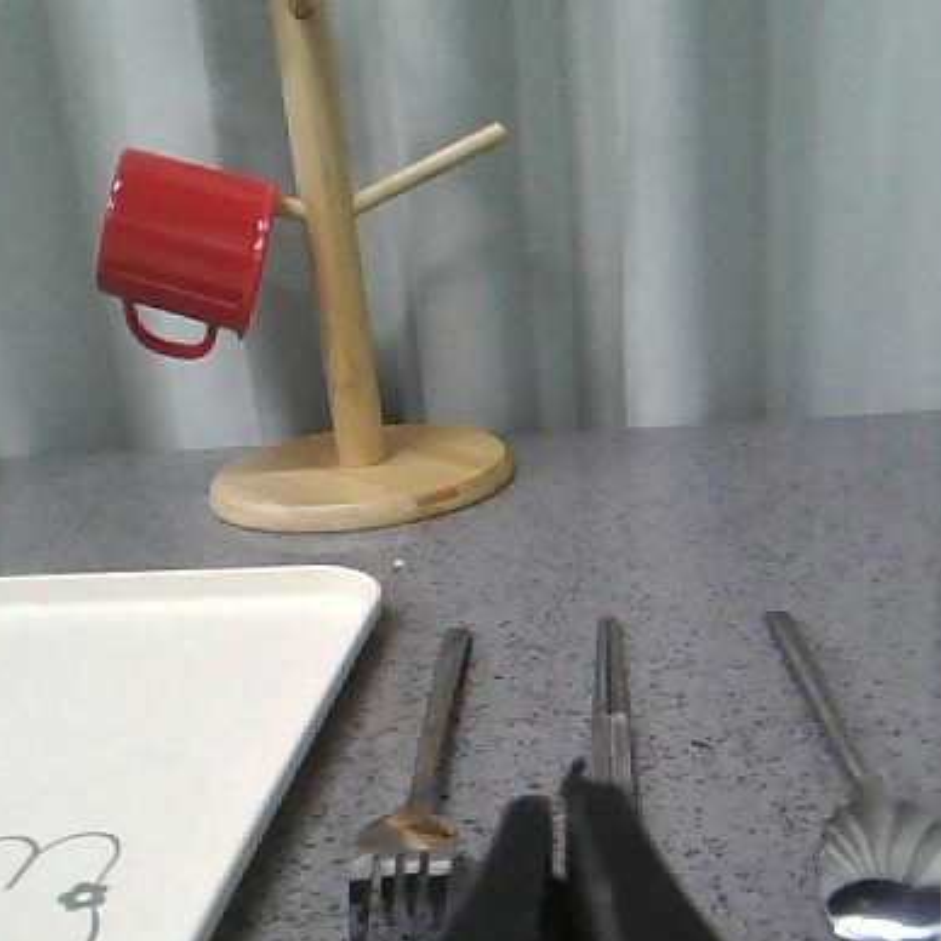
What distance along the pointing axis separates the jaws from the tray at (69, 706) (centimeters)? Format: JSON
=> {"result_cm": 24.7}
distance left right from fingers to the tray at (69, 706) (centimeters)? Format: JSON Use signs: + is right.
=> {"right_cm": -15.9}
